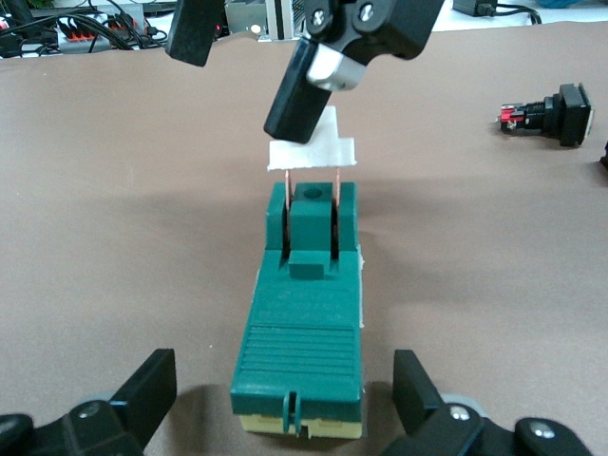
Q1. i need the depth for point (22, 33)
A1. Maybe 69.1 cm.

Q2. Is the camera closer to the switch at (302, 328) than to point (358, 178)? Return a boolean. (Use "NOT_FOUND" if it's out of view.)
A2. true

